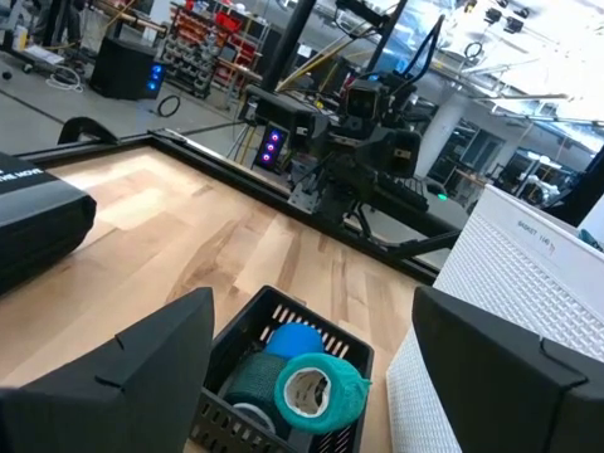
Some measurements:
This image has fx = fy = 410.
Measured from the camera, pixel (565, 93) sits behind pixel (335, 273) by 3986 mm.
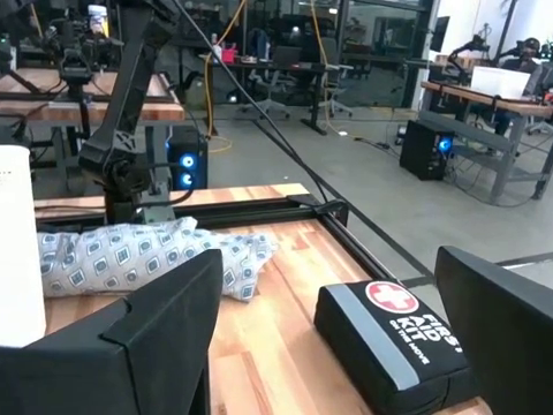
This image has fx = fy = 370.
Measured from the camera, pixel (142, 242) sits behind pixel (461, 386) by 139 mm.
